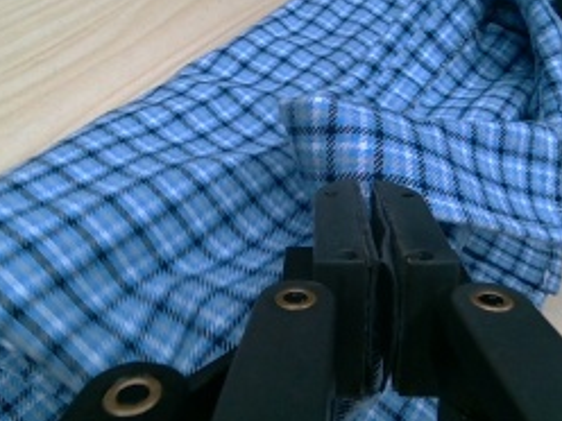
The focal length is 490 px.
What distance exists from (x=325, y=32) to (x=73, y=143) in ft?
0.42

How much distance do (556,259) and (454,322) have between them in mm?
130

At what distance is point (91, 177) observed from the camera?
0.17 meters

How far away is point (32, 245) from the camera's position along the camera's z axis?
149mm

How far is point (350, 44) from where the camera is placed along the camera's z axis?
233mm

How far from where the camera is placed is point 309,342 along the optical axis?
0.06 m

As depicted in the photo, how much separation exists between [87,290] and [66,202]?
35 mm

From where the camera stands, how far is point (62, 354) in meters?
0.13

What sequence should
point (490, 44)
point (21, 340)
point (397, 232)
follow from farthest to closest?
point (490, 44) > point (21, 340) > point (397, 232)

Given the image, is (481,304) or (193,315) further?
(193,315)

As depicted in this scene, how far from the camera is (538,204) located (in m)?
0.15

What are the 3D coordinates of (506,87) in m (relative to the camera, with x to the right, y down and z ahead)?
(0.095, -0.052, 0.199)

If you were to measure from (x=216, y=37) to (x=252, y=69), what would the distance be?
3.6cm

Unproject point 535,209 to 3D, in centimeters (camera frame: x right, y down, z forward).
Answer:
(8.3, 0.0, 15.4)

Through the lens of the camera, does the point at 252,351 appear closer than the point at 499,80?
Yes

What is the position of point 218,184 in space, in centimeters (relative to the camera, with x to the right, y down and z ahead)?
(-2.1, -0.9, 17.2)

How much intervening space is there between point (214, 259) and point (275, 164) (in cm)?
4.2

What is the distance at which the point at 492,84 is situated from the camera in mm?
203

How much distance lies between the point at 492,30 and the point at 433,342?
0.597ft

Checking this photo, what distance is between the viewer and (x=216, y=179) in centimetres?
17.2

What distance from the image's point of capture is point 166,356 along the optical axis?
5.34 inches

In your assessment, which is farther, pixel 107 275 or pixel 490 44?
pixel 490 44

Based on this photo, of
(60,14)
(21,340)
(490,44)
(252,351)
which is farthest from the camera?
(60,14)
